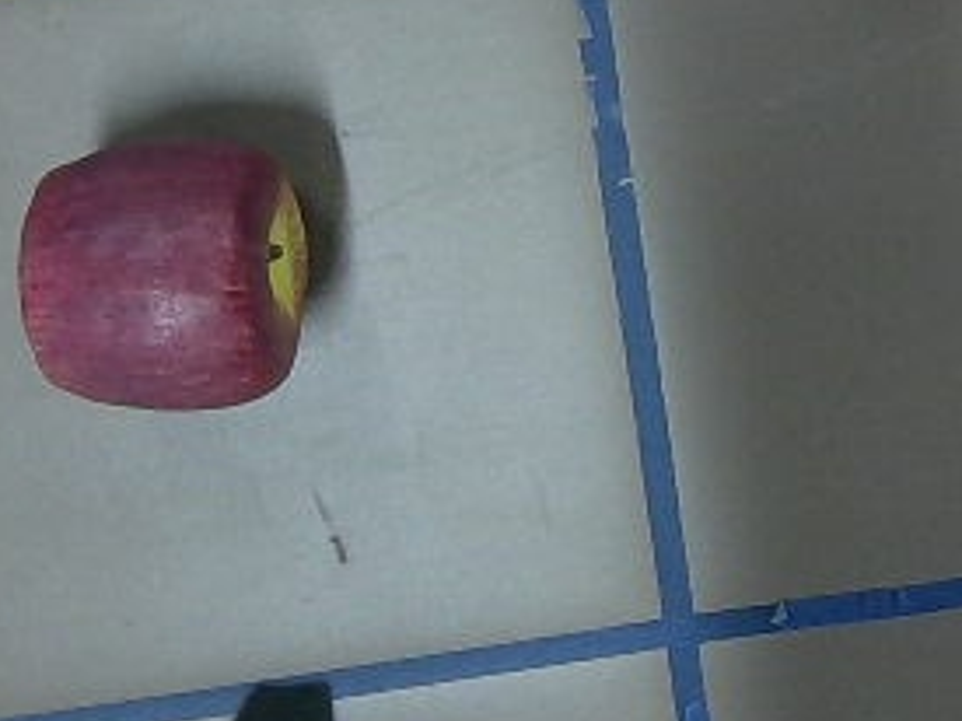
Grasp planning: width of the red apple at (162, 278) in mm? 77 millimetres
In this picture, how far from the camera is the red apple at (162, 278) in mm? 423 millimetres
